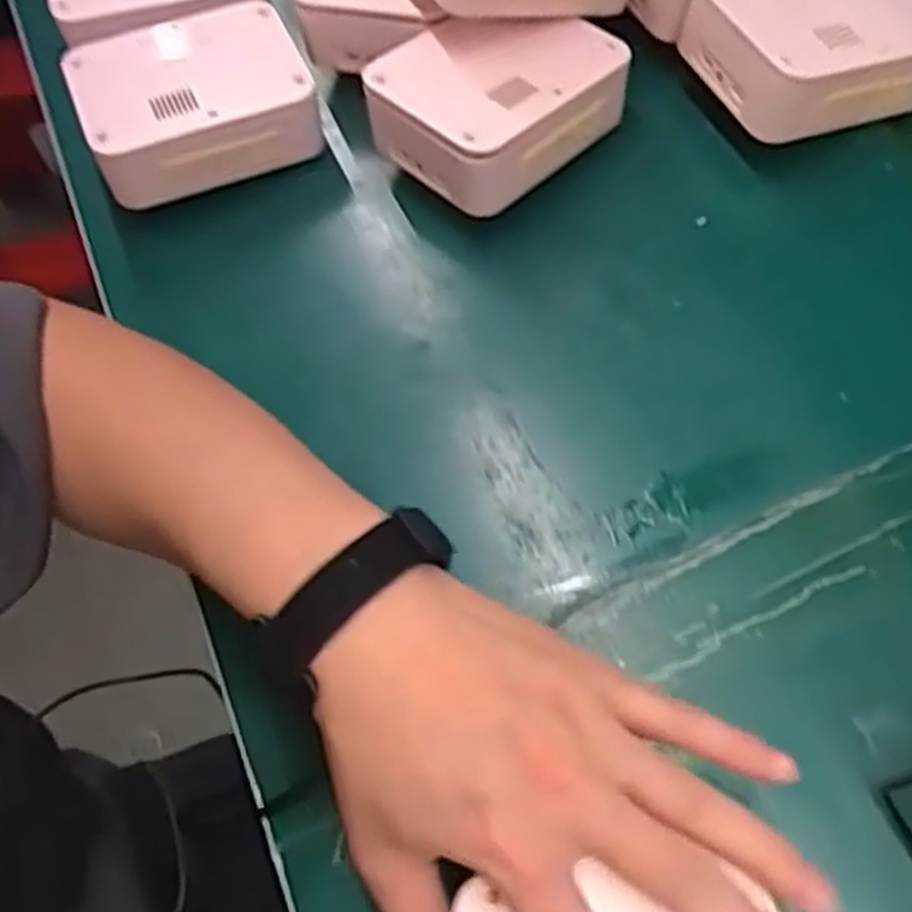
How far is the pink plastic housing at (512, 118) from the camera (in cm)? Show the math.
Edge pixels: (365, 101), (626, 101)
Physical size ~ 14.9 cm
Apparent size = 626 - 365 = 261 px
Focal length ~ 910 px
Distance from the camera = focal length * physical size / apparent size = 910 * 14.9 / 261 = 52.0 cm
